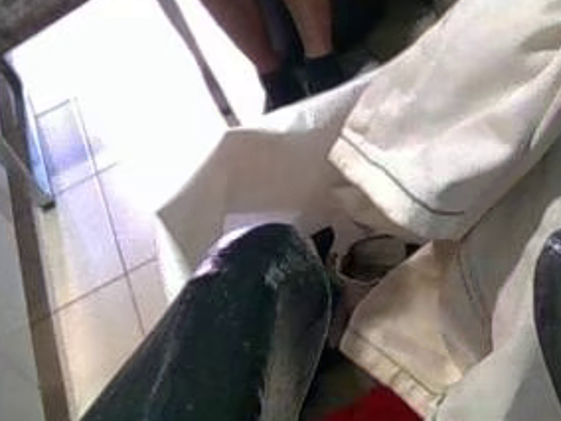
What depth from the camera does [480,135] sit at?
0.26 m

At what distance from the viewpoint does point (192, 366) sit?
6.9 centimetres

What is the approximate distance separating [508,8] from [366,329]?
21.3 centimetres

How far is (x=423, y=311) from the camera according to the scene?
1.308 ft

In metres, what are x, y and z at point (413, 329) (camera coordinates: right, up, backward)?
(0.068, -0.061, -0.404)

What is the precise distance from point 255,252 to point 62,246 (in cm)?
121.1

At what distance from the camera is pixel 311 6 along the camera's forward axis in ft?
3.95

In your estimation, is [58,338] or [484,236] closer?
[484,236]

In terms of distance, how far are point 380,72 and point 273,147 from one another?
0.221 feet

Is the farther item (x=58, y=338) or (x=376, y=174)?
(x=58, y=338)

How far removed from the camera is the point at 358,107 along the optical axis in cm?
32.0

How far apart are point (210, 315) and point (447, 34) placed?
0.23 metres

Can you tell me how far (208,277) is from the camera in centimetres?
8.3

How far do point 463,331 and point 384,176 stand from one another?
0.312ft

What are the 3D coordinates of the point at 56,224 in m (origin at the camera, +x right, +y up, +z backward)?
(-0.346, -0.023, -1.285)

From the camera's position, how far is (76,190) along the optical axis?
1.32 metres

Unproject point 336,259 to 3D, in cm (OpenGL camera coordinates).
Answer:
(4.0, -3.5, -56.2)

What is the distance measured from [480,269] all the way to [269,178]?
112 mm

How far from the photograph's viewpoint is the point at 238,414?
0.07 metres

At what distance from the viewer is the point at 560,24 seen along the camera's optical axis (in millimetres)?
248
